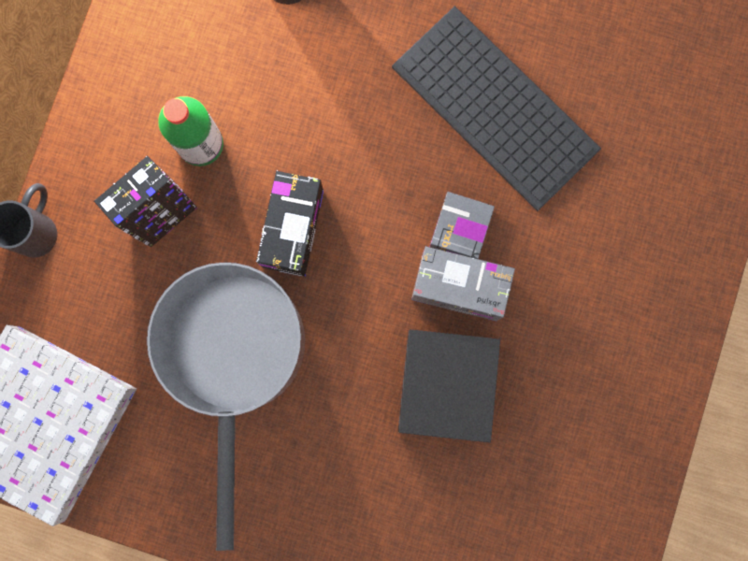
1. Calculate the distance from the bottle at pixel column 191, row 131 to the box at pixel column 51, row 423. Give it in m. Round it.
0.4
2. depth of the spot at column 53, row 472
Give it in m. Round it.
1.2
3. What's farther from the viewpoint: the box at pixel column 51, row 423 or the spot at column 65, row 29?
spot at column 65, row 29
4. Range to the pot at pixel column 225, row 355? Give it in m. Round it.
1.3
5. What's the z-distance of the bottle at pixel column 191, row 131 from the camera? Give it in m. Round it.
1.2
